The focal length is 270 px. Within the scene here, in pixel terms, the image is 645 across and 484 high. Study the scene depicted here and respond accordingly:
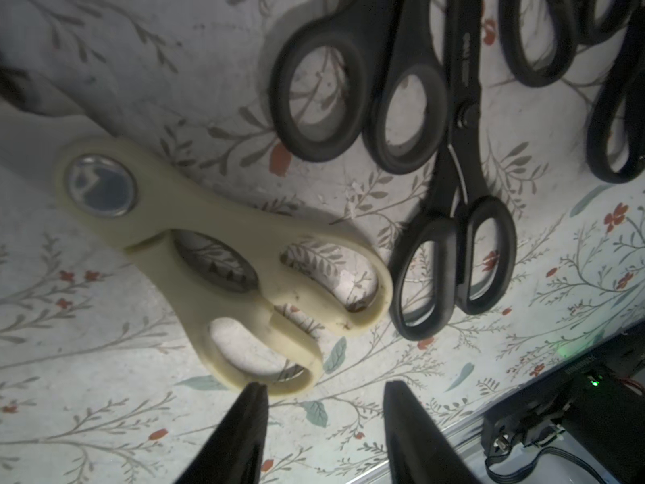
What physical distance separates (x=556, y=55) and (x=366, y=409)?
0.194m

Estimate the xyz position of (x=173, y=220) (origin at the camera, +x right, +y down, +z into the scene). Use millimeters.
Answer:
(-44, -6, 80)

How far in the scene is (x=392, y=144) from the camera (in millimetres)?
104

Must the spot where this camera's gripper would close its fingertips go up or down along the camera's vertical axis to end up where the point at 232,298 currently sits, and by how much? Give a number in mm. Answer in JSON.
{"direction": "up", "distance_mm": 31}

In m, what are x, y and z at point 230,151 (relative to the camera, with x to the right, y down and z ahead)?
(-0.029, -0.027, 0.087)

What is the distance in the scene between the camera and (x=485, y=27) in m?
0.096

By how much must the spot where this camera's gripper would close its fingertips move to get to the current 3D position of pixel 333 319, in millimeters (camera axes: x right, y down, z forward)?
(5, -18, 23)

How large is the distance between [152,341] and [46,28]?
93mm

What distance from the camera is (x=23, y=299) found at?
8.5 centimetres

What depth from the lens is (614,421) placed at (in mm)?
219

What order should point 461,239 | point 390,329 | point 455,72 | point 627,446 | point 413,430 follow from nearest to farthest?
point 413,430 → point 455,72 → point 461,239 → point 390,329 → point 627,446

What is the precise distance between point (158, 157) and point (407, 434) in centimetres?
9.7

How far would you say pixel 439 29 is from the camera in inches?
3.60

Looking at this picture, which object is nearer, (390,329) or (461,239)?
(461,239)

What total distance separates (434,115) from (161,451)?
0.186 meters

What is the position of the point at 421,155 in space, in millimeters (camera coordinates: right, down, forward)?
(39, -32, 105)

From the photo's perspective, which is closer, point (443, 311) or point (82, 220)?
point (82, 220)

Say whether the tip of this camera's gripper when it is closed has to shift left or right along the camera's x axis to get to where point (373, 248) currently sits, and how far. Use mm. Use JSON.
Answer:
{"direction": "right", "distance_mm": 23}

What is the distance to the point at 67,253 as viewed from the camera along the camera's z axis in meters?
0.084

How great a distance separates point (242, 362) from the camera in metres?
0.124

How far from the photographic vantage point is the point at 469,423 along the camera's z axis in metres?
0.230

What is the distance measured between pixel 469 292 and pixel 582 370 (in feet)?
0.668

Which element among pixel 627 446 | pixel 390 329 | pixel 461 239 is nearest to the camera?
pixel 461 239

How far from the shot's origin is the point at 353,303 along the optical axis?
0.131 m

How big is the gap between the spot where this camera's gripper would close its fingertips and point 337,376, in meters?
0.059

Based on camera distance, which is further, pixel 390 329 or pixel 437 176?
pixel 390 329

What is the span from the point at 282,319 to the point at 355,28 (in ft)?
0.327
